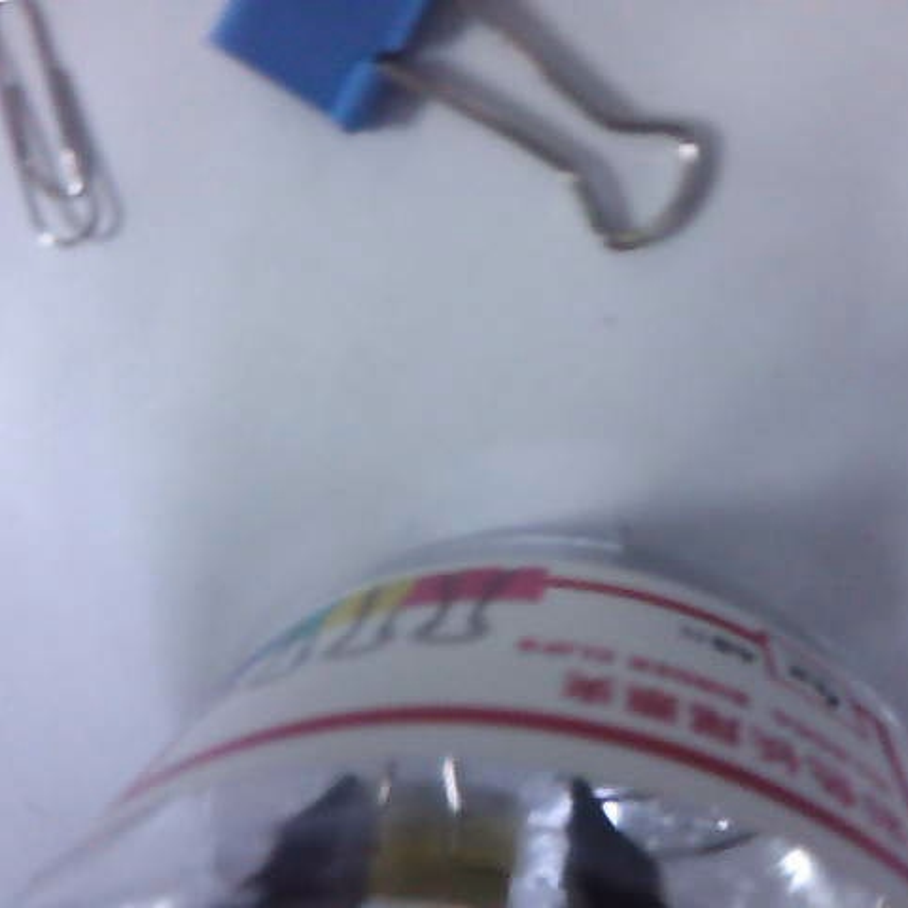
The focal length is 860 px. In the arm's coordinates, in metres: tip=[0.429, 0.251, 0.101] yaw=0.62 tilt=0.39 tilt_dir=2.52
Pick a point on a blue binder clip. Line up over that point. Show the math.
Blue binder clip: pixel (335, 52)
Where the gripper would land: (498, 725)
Offset right in the picture ≈ -0.015 m
Offset up in the picture ≈ 0.077 m
Picture right, in the arm's axes = (cos(yaw), sin(yaw)) = (cos(0.62), sin(0.62)) = (0.814, 0.581)
Picture up, in the arm's axes = (-sin(yaw), cos(yaw)) = (-0.581, 0.814)
Move = offset right × picture right + offset up × picture up = -0.015 × (0.814, 0.581) + 0.077 × (-0.581, 0.814) = (-0.057, 0.054) m
New position = tip + move = (0.429, 0.251) + (-0.057, 0.054) = (0.372, 0.305) m
Length of the move = √((-0.057)² + 0.054²) = 0.079 m
Lined up to begin with (within 0.02 m)? 0.079 ≥ 0.02, so no
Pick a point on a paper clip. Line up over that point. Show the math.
Paper clip: pixel (53, 159)
Where the gripper would land: (498, 725)
Offset right in the picture ≈ -0.051 m
Offset up in the picture ≈ 0.067 m
Picture right, in the arm's axes = (cos(yaw), sin(yaw)) = (cos(0.62), sin(0.62)) = (0.814, 0.581)
Picture up, in the arm's axes = (-sin(yaw), cos(yaw)) = (-0.581, 0.814)
Move = offset right × picture right + offset up × picture up = -0.051 × (0.814, 0.581) + 0.067 × (-0.581, 0.814) = (-0.080, 0.025) m
New position = tip + move = (0.429, 0.251) + (-0.080, 0.025) = (0.349, 0.276) m
Length of the move = √((-0.080)² + 0.025²) = 0.084 m
Lined up to begin with (within 0.02 m)? 0.084 ≥ 0.02, so no
